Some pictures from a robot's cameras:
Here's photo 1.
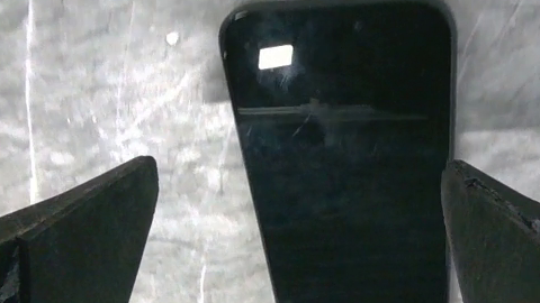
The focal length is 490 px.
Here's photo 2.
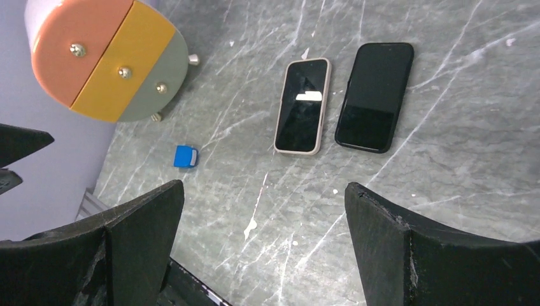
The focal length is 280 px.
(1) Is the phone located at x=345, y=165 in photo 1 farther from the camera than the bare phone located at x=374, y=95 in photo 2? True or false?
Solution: false
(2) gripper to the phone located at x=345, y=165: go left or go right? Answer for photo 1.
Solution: right
